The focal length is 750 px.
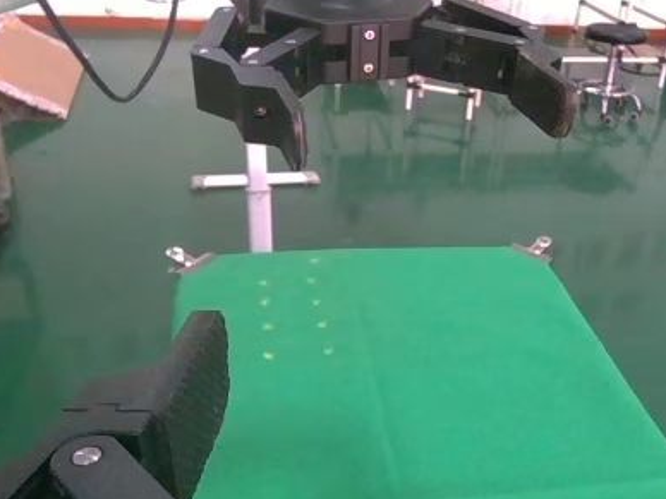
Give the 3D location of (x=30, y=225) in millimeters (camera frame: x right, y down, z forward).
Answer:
(-922, -69, 2435)

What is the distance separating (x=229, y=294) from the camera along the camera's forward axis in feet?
3.700

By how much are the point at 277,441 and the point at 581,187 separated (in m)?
2.307

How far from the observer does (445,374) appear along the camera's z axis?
3.049 feet

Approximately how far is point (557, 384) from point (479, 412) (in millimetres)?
114

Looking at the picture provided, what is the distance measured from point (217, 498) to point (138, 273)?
1.470 m

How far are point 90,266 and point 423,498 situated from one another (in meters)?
1.649

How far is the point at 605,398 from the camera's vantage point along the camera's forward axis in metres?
0.877

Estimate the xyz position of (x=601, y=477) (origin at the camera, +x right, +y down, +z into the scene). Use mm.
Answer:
(289, 246, 765)

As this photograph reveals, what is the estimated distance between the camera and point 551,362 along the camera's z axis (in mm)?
943

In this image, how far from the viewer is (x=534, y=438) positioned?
822mm

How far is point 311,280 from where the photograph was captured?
1148 mm

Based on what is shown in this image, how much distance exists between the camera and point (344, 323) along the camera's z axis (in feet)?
3.422

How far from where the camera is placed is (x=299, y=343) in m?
1.005

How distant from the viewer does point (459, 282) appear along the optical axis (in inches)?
44.06

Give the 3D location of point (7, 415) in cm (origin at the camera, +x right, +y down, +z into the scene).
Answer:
(-68.8, 35.9, 166.7)

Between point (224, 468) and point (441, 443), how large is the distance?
0.238 metres

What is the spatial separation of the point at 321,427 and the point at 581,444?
29.5 centimetres
